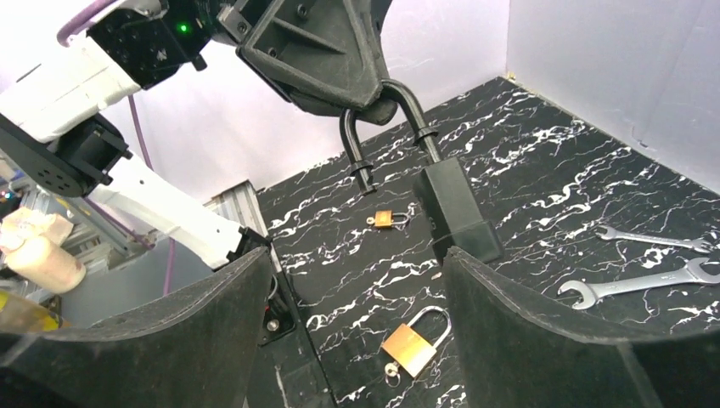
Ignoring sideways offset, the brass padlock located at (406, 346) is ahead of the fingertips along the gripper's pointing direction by 106 millimeters.
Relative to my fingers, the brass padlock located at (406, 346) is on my right.
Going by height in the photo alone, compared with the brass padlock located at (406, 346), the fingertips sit higher.
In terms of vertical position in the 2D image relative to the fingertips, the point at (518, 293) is further down.
